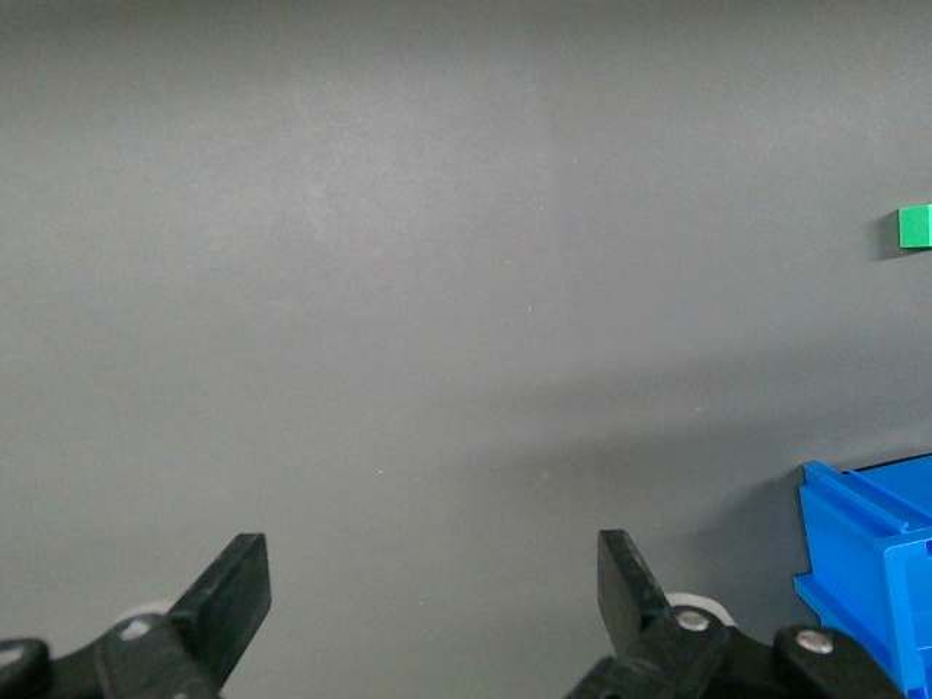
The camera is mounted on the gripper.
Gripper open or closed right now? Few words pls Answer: Open, fingers spread apart
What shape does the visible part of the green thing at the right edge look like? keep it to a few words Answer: Boxy, like a small block
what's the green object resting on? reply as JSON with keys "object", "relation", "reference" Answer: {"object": "green object", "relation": "on", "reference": "grey surface"}
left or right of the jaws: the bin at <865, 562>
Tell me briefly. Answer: Right!
